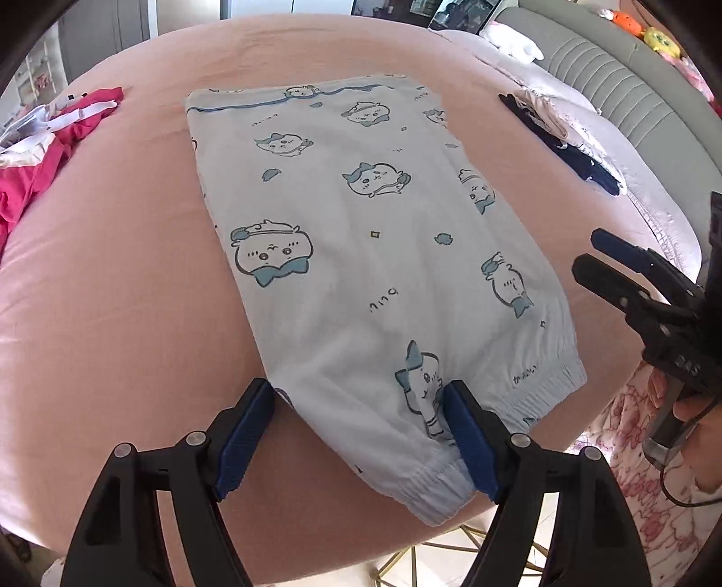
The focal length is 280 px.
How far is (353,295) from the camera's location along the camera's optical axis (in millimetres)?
122

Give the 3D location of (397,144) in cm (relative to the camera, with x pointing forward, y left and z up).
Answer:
(18.0, -3.0, 12.1)

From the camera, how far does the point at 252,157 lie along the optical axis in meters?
0.15

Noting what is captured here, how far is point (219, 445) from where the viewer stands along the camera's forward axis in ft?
0.22

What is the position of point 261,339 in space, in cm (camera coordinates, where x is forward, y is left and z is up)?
(11.0, 4.0, -1.3)

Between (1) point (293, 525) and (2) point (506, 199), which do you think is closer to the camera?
(1) point (293, 525)

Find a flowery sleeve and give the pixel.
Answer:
[632, 473]

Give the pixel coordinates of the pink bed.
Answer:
(113, 294)

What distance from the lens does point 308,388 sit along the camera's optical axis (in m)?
0.10

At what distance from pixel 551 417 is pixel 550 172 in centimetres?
27.9

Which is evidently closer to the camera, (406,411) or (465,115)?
(406,411)

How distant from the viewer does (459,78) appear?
33.8 centimetres

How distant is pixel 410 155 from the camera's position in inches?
6.94

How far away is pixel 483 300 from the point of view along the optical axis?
5.27 inches

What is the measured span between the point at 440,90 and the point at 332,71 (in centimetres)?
14.6

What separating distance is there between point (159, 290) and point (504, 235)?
0.20 meters

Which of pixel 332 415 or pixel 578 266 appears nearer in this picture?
pixel 332 415

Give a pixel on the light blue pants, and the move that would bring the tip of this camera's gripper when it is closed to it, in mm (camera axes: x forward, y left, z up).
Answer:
[361, 225], offset (11, -2, 78)

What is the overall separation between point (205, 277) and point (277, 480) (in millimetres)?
97

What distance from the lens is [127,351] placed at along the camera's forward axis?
0.10m
